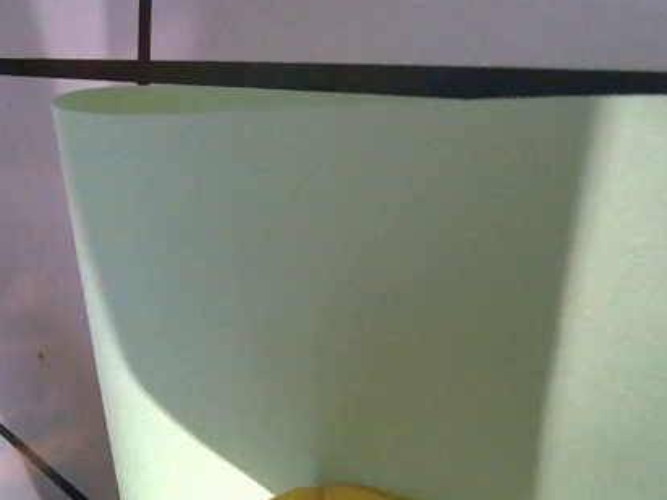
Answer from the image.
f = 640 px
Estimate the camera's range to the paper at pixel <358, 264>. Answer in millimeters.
80 mm
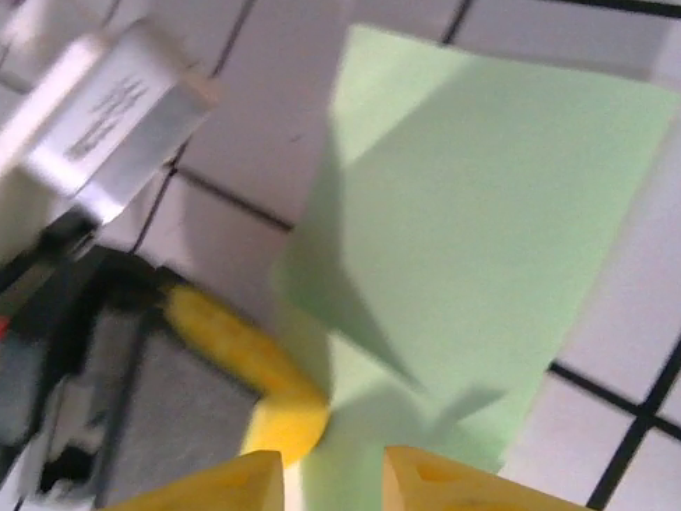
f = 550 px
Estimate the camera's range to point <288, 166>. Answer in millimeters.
210 mm
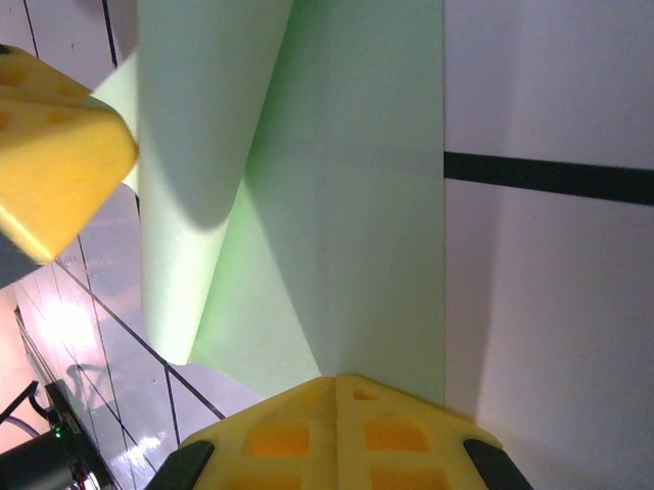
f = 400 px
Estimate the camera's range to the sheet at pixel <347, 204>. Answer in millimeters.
78 mm
